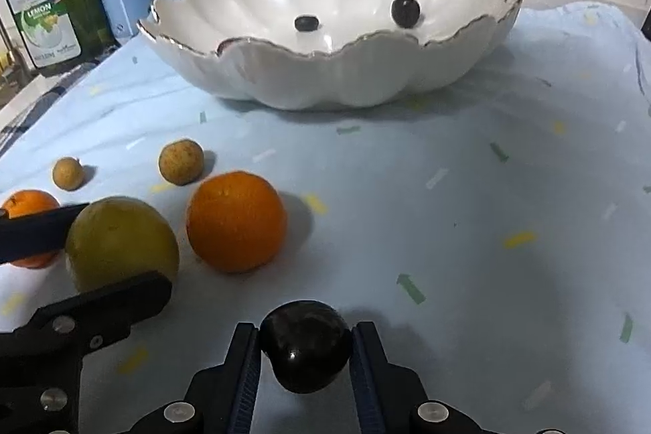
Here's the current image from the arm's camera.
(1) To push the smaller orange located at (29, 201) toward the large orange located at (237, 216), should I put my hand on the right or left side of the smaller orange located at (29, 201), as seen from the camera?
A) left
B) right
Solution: A)
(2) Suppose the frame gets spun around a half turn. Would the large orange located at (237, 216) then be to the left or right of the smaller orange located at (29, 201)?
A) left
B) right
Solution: A)
